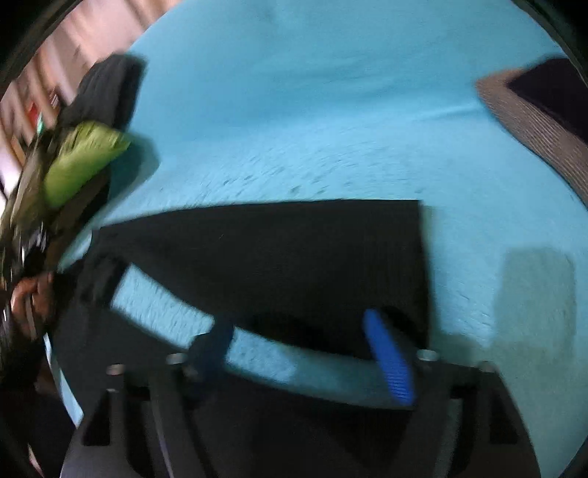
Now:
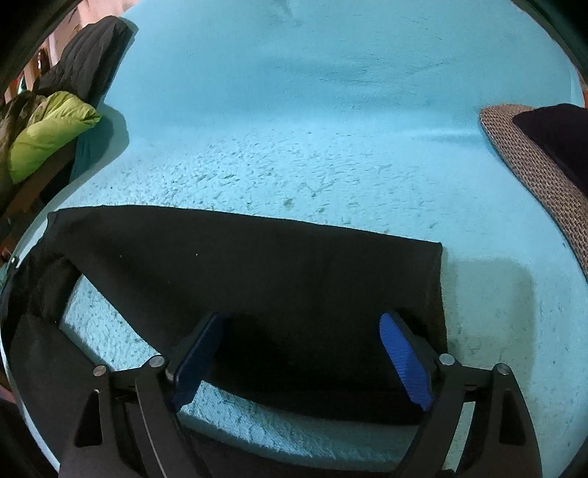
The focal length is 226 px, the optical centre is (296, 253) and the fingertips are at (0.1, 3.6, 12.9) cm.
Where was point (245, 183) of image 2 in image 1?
[261, 180]
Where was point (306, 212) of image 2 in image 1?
[309, 195]
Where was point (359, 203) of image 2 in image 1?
[354, 184]
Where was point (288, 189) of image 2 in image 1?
[296, 180]
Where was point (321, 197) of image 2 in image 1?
[322, 181]
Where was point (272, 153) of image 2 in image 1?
[285, 154]
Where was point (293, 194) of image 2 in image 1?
[299, 182]
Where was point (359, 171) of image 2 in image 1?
[358, 157]
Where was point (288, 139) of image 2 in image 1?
[299, 140]
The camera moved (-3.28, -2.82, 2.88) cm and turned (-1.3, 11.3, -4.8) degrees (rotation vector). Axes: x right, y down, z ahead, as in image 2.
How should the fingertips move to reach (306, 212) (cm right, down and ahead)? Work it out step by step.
Match in image 1: (309, 195)
Lens distortion: small
Corrected for the turn = (309, 195) rotated by (1.3, -11.3, 4.8) degrees = (269, 189)
Parallax in x = 269 - 306 = -37 px
Pixels from centre = 269 - 296 = -27 px
Depth = (focal length × move right - pixels from centre × move ahead) / parallax = (226 × (-3.28) - (-27) × 2.88) / (-37) = (-741.28 - (-77.76)) / (-37) = -663.52 / (-37) = 17.9 cm
Right of the camera = (x - centre x) × depth / focal length = (306 - 296) × 17.9 / 226 = 0.8 cm
Down from the camera = (y - centre y) × depth / focal length = (212 - 253) × 17.9 / 226 = -3.2 cm
Offset = (right, down, depth) - fingertips = (0.8, -3.2, 17.9) - (0.1, 3.6, 12.9) = (0.7, -6.8, 5.0) cm
Between the fingers? no
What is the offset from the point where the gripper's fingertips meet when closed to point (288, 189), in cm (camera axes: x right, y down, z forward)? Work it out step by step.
Match in image 1: (296, 180)
Lens distortion: small
Corrected for the turn = (296, 180) rotated by (1.3, -11.3, 4.8) degrees = (257, 171)
Parallax in x = 257 - 288 = -31 px
Pixels from centre = 257 - 296 = -39 px
Depth = (focal length × move right - pixels from centre × move ahead) / parallax = (226 × (-3.28) - (-39) × 2.88) / (-31) = (-741.28 - (-112.32)) / (-31) = -628.96 / (-31) = 20.3 cm
Right of the camera = (x - centre x) × depth / focal length = (288 - 296) × 20.3 / 226 = -0.7 cm
Down from the camera = (y - centre y) × depth / focal length = (189 - 253) × 20.3 / 226 = -5.7 cm
Offset = (right, down, depth) - fingertips = (-0.7, -5.7, 20.3) - (0.1, 3.6, 12.9) = (-0.8, -9.3, 7.4) cm
Between the fingers? no
